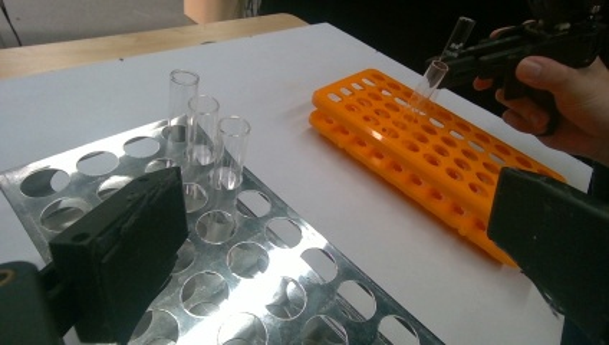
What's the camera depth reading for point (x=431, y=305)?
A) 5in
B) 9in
B
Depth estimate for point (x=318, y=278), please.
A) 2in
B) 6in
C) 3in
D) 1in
B
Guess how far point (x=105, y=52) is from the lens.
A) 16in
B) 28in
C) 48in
A
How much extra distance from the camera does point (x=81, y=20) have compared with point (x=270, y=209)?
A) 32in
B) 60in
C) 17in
B
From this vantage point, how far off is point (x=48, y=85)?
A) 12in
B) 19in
A
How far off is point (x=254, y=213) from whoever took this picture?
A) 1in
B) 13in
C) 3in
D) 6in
D
